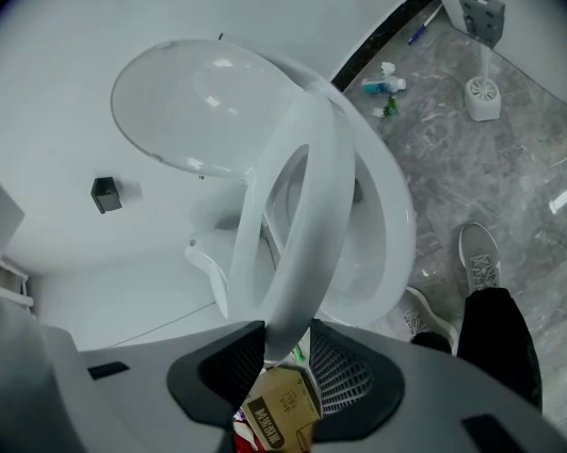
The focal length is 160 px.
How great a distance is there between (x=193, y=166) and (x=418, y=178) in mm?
709

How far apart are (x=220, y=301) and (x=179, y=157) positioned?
969 mm

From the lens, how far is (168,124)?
12.37 inches

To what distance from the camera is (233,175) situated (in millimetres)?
486

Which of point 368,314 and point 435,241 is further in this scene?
point 435,241

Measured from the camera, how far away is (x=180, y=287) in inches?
54.74

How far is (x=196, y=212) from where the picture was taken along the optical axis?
1.097 metres

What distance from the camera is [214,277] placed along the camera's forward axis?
40.57 inches

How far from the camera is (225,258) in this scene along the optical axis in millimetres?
978

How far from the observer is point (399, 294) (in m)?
0.188

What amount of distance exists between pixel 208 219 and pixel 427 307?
1410 millimetres

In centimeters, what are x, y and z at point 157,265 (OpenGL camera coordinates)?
(-127.5, -37.0, -135.4)

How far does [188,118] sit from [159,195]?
72.4 centimetres

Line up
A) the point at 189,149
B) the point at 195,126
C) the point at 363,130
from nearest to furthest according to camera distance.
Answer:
the point at 363,130
the point at 195,126
the point at 189,149

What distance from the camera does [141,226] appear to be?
0.960 meters

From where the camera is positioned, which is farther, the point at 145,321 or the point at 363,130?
the point at 145,321

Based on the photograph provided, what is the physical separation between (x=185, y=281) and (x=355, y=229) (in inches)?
65.01

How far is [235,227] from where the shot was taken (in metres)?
1.495

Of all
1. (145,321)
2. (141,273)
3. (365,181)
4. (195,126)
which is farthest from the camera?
(141,273)

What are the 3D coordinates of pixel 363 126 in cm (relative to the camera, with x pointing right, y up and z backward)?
(13.6, 17.5, -24.0)

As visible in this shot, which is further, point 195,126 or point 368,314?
point 195,126

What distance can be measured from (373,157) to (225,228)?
1.394 metres

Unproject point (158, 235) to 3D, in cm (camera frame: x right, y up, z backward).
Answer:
(-101.7, -5.0, -112.4)
